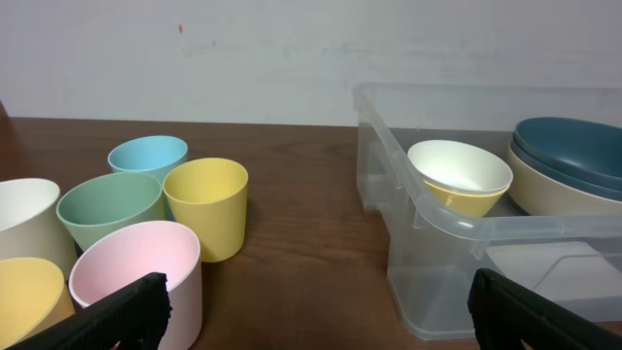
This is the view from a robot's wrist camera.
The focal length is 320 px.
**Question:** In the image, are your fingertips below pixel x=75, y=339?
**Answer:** No.

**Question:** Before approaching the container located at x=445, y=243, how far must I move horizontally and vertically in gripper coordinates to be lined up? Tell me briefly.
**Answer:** Move 0.079 meters right and 0.046 meters down.

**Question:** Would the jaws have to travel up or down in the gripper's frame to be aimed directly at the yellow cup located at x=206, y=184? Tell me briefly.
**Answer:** Go down.

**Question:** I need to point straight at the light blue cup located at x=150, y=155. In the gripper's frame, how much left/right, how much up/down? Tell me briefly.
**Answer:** It's 0.186 meters left and 0.064 meters down.

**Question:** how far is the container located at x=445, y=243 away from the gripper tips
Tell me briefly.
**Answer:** About 0.121 meters from the container located at x=445, y=243.

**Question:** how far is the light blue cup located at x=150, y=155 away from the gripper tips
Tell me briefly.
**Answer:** About 0.327 meters from the light blue cup located at x=150, y=155.

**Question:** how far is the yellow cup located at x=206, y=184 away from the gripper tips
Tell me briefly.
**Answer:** About 0.263 meters from the yellow cup located at x=206, y=184.

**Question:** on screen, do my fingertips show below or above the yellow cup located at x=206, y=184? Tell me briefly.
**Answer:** The fingertips appear below the yellow cup located at x=206, y=184 in the shot.

